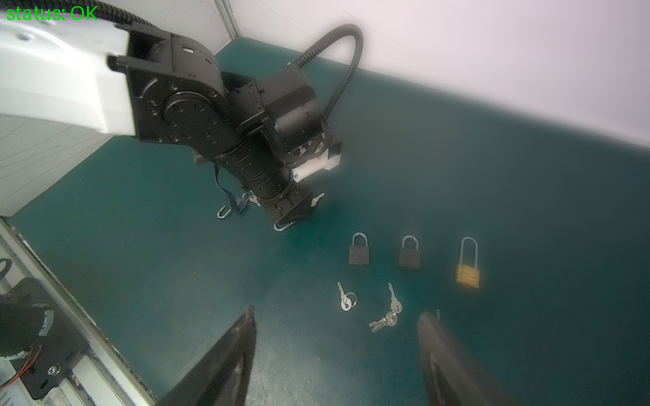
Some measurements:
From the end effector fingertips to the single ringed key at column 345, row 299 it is 0.26 m.
